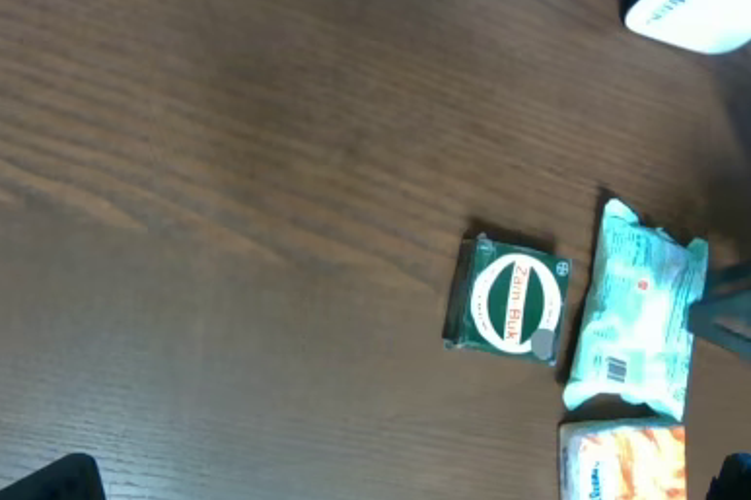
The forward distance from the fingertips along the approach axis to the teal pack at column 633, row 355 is 10 in.
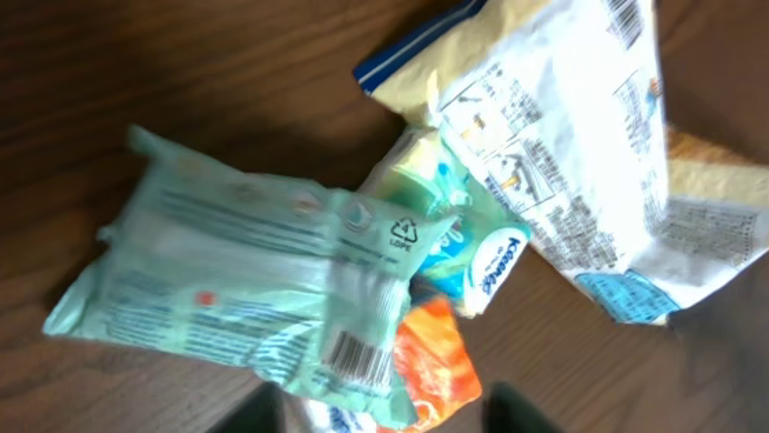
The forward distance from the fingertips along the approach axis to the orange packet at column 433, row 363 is 3 in.
